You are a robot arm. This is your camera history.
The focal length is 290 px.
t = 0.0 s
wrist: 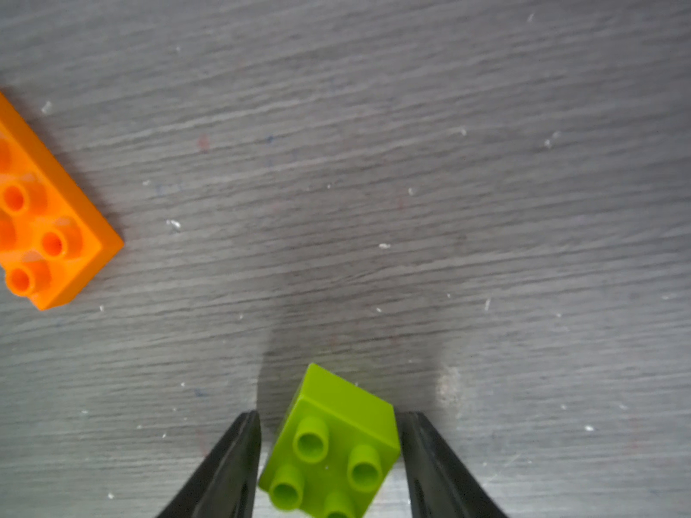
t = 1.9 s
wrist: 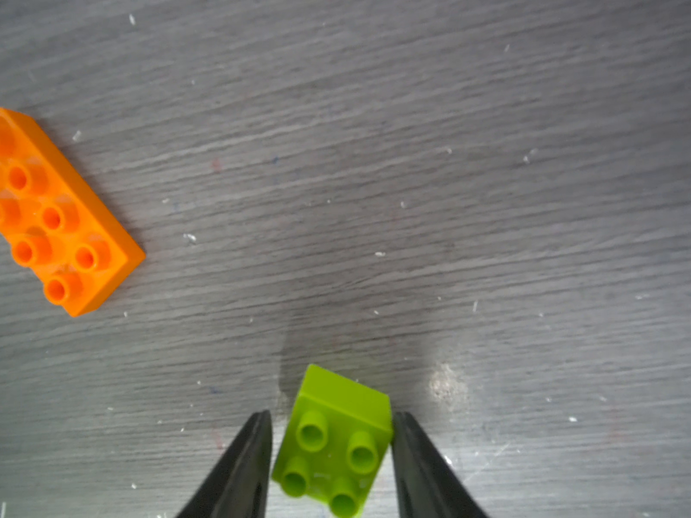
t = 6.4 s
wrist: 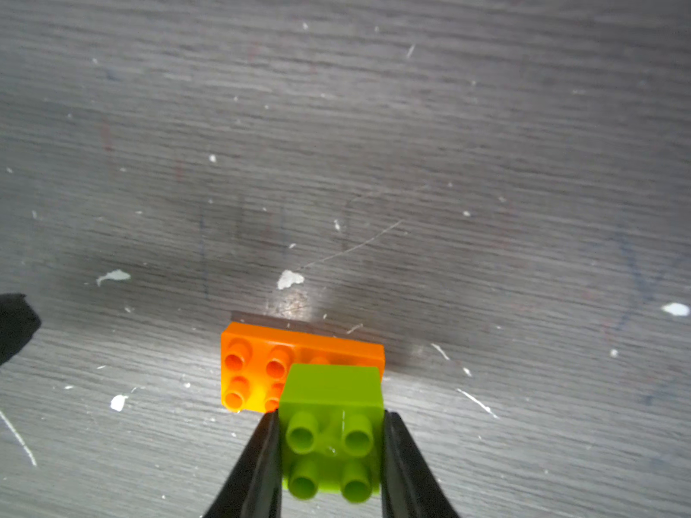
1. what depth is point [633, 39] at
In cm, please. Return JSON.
{"estimate_cm": 8.2}
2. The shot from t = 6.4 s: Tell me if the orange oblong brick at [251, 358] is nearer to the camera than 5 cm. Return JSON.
{"estimate": false}
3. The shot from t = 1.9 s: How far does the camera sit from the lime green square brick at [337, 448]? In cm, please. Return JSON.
{"estimate_cm": 8.5}
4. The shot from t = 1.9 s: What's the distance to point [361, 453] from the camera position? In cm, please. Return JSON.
{"estimate_cm": 8.5}
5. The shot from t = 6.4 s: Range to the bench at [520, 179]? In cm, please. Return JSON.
{"estimate_cm": 9.4}
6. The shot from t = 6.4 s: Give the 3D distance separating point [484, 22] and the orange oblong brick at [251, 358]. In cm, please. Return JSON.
{"estimate_cm": 12.7}
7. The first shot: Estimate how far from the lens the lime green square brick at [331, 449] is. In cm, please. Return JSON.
{"estimate_cm": 8.3}
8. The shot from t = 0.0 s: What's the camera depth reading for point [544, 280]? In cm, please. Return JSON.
{"estimate_cm": 8.7}
